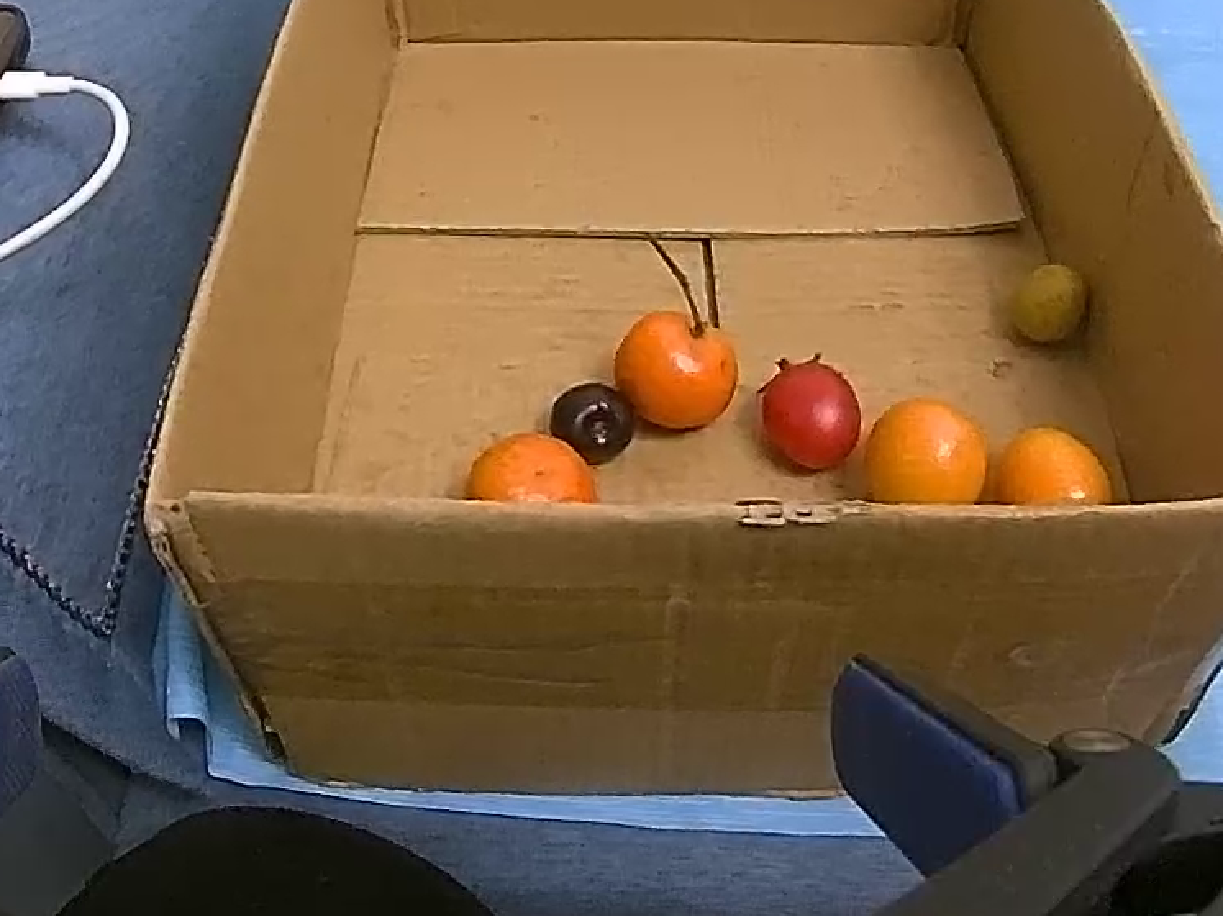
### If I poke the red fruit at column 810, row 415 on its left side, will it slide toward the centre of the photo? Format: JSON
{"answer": "no"}

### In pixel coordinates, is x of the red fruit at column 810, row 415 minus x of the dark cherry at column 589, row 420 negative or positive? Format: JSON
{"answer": "positive"}

